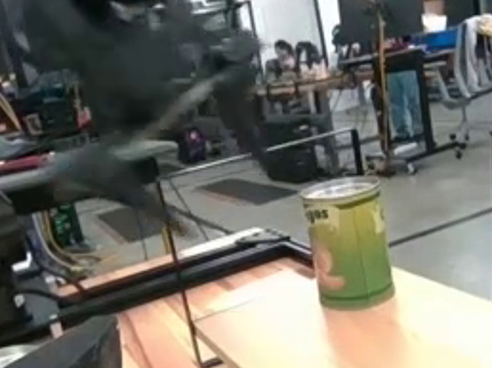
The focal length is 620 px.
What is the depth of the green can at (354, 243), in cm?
51.0
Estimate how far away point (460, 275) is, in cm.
272.1
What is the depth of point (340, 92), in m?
4.684
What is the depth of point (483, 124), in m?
5.093
